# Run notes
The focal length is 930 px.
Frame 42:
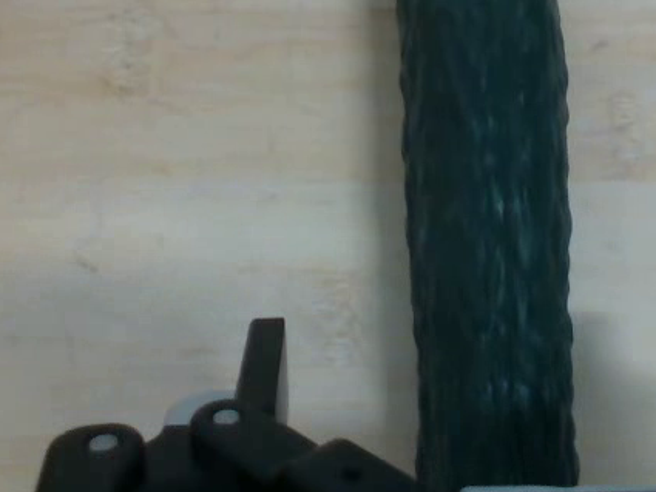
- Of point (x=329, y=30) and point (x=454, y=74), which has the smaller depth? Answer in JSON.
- {"value": "point (x=454, y=74)"}
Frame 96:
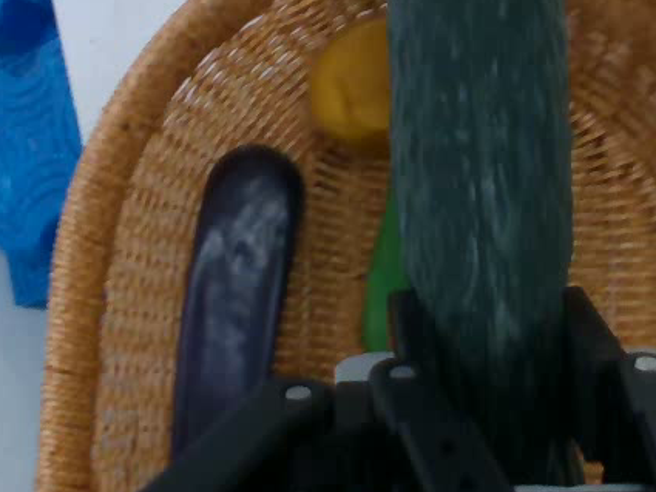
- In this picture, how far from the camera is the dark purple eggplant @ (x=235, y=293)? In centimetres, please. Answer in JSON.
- {"value_cm": 33.6}
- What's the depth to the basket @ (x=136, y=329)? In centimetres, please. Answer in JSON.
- {"value_cm": 35.2}
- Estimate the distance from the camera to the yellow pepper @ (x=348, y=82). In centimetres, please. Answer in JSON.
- {"value_cm": 30.7}
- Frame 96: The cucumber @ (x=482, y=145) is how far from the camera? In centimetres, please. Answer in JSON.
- {"value_cm": 16.7}
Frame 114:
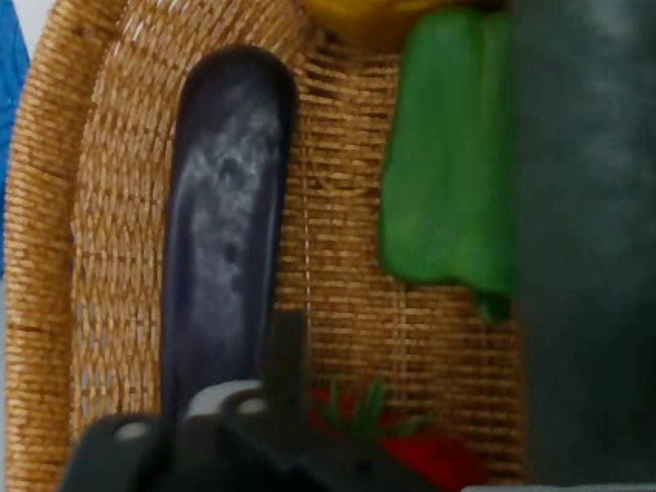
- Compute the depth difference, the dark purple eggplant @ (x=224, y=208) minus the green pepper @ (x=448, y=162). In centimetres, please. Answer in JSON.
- {"value_cm": 4.7}
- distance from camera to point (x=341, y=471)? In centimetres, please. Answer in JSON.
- {"value_cm": 11.6}
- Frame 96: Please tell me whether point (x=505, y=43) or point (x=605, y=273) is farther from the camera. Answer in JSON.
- {"value": "point (x=605, y=273)"}
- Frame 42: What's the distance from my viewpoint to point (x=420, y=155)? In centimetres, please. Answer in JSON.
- {"value_cm": 20.9}
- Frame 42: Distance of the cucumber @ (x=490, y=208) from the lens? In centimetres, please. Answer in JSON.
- {"value_cm": 19.9}
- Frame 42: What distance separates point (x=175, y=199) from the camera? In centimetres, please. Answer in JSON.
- {"value_cm": 24.0}
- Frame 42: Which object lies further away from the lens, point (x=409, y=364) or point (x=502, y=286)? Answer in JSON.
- {"value": "point (x=409, y=364)"}
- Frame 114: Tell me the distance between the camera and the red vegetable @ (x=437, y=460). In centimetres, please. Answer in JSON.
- {"value_cm": 27.5}
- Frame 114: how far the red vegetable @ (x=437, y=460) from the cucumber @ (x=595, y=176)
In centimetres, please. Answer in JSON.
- {"value_cm": 12.8}
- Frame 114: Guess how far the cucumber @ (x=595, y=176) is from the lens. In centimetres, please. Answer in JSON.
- {"value_cm": 17.4}
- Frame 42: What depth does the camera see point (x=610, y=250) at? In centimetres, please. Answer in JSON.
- {"value_cm": 23.4}
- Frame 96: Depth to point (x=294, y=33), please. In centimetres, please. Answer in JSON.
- {"value_cm": 34.5}
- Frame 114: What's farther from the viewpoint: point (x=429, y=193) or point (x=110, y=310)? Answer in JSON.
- {"value": "point (x=110, y=310)"}
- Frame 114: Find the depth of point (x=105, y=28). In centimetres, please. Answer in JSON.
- {"value_cm": 28.8}
